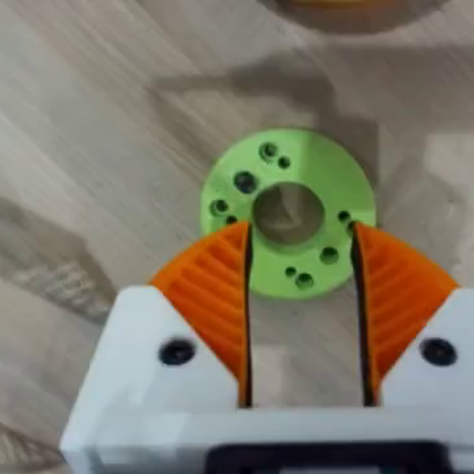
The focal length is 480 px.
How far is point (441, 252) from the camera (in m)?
0.264
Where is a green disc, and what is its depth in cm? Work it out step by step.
Position in the image: (282, 156)
Edge pixels: (235, 145), (348, 277)
Apparent span = sqrt((348 - 235)^2 + (277 - 145)^2) = 174 px
Physical span: about 8.8 cm
Depth = focal length * physical span / apparent span = 480 * 8.8 / 174 = 24.3 cm
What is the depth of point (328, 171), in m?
0.235
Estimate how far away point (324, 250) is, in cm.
25.1
